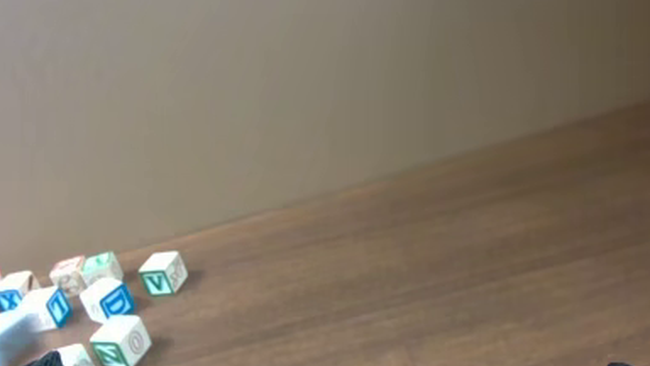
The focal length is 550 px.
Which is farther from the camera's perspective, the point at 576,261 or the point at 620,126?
the point at 620,126

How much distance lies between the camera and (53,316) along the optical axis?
0.514m

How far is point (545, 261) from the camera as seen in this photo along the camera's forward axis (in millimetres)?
424

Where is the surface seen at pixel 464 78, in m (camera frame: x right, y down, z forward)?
(0.158, -0.117, 0.618)

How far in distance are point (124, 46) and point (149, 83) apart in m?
0.044

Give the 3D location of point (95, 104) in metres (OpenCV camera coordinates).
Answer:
(-0.241, -0.083, 0.581)

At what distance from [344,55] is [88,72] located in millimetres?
267

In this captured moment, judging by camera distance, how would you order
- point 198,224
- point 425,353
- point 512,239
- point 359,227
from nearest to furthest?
point 425,353
point 512,239
point 359,227
point 198,224

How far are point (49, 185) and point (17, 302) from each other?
0.129m

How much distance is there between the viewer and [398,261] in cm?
47.5

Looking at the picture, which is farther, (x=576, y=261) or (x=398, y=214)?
(x=398, y=214)

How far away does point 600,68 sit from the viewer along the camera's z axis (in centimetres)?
63.0

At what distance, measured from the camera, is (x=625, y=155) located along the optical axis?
1.803ft

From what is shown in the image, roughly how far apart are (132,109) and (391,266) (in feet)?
1.061

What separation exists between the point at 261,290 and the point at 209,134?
0.202 m

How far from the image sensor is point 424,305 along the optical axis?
0.414m

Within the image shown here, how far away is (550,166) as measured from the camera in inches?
22.30

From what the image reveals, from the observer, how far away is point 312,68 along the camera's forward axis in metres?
0.594

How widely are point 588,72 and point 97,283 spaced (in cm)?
57.5

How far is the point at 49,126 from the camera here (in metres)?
0.584

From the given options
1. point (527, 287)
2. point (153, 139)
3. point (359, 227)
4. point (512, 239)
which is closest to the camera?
point (527, 287)

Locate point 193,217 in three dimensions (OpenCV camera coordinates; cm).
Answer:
(-15.2, 4.1, 64.1)

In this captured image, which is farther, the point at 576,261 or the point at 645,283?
the point at 576,261
